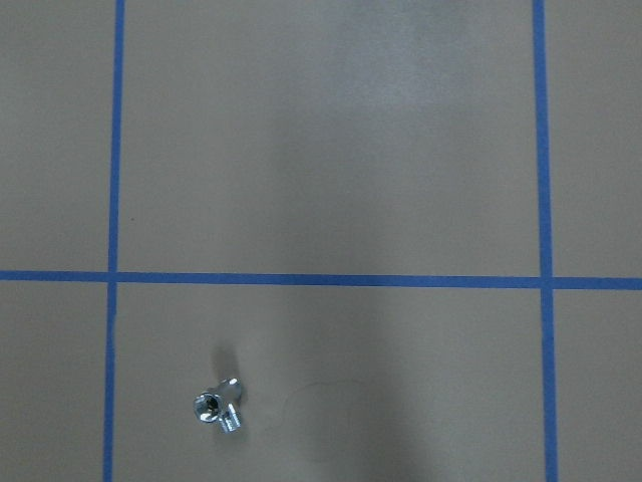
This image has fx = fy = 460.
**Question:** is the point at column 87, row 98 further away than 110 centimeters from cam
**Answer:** no

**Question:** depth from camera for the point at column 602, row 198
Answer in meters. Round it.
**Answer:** Close to 0.39 meters.

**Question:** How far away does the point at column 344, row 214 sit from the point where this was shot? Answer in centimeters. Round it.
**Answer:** It's about 42 centimeters away.

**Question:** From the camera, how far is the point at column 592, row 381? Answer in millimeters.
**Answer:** The point at column 592, row 381 sits about 384 millimeters away.

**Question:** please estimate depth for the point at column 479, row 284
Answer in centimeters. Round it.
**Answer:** It's 40 centimeters away.

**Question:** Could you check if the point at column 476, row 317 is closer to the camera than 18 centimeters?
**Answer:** no

